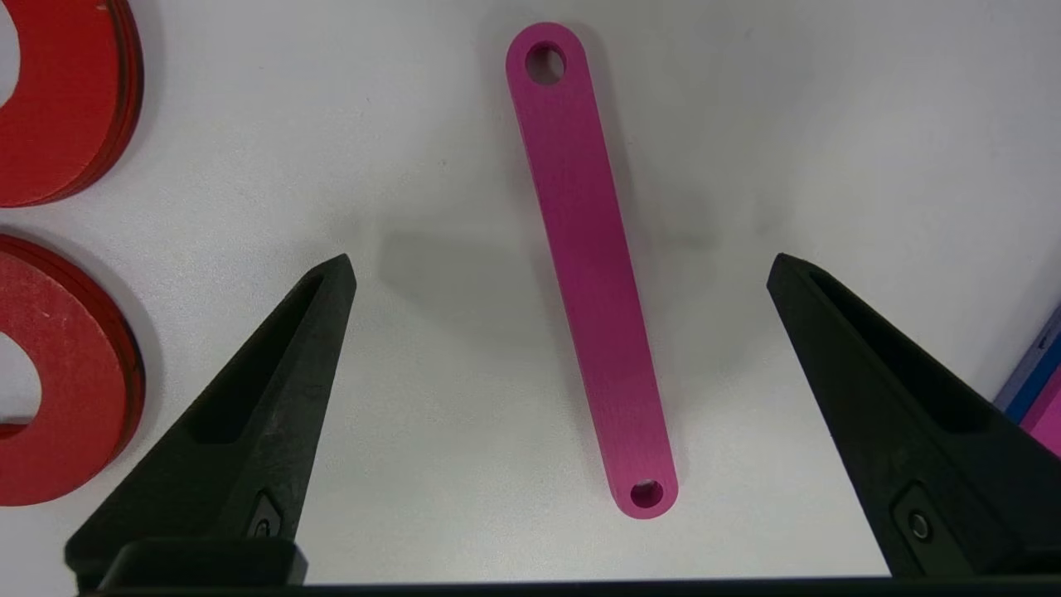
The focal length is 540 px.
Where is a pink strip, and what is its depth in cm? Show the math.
Pixel: (558, 117)
Opposite edges: (557, 278), (630, 262)
Span in pixels = sqrt((630 - 557)**2 + (278 - 262)**2) = 75 px
True span ~ 1.8 cm
Depth = focal length * true span / span in pixels = 540 * 1.8 / 75 = 13.0 cm
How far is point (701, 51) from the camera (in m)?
0.124
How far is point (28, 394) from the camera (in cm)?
13.9
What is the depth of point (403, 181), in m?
0.129
